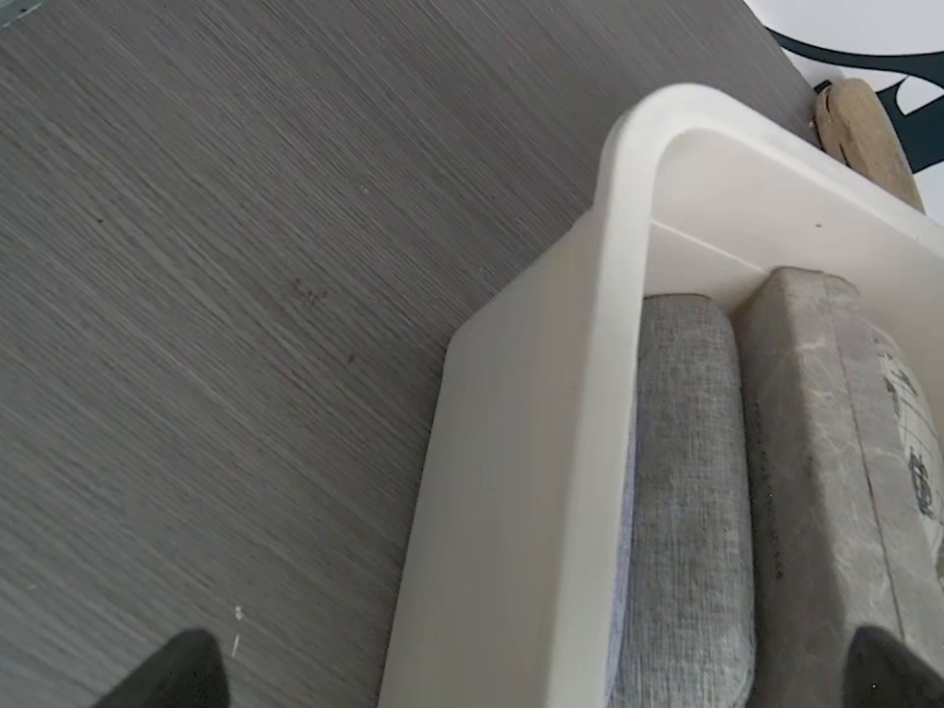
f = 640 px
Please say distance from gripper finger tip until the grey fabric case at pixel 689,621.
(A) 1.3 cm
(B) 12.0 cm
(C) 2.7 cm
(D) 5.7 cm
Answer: (B) 12.0 cm
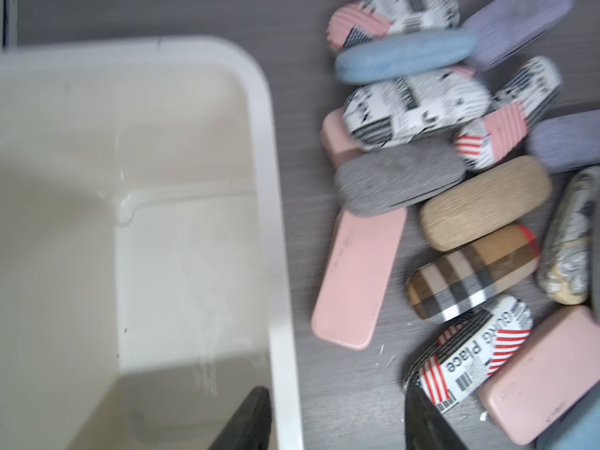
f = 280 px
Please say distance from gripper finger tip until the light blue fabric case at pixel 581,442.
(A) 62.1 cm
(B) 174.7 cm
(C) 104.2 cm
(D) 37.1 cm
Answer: (D) 37.1 cm
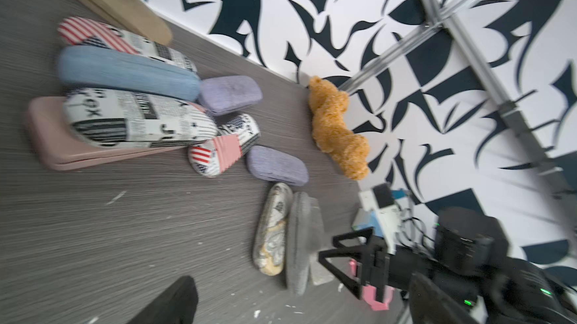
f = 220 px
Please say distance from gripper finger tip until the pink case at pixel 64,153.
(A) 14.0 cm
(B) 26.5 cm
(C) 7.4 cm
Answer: (B) 26.5 cm
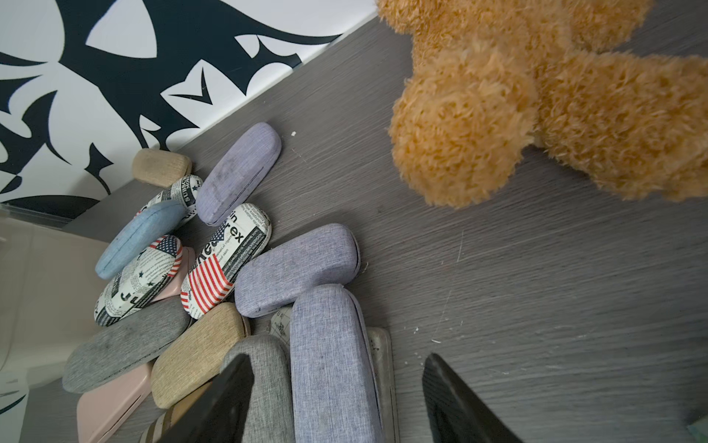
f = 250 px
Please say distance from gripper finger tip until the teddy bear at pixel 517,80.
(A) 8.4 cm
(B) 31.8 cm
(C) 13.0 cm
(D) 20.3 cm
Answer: (C) 13.0 cm
